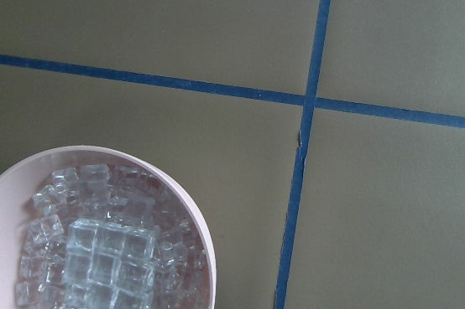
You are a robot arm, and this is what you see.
What distance is the ice at column 27, row 290 from the camera at? A rough figure will do. Roughly 13 inches.
Check whether the width of the ice at column 27, row 290 is under 2 inches. Return a boolean. True
